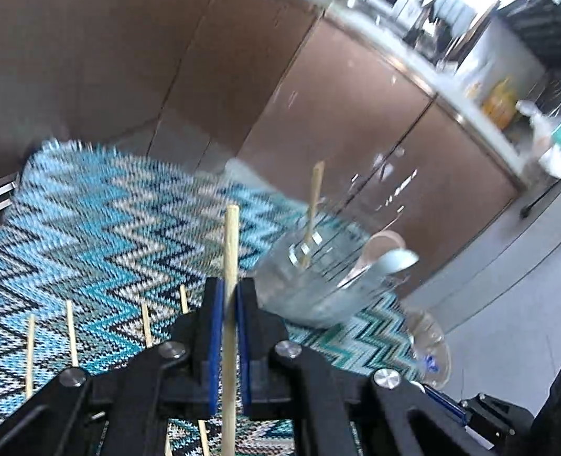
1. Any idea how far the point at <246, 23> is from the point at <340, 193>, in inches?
28.4
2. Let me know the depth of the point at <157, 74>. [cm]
45.6
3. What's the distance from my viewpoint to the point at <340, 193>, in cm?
116.0
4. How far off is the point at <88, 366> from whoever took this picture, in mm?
228
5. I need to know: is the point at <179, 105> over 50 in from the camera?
no
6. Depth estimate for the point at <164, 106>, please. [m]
0.550
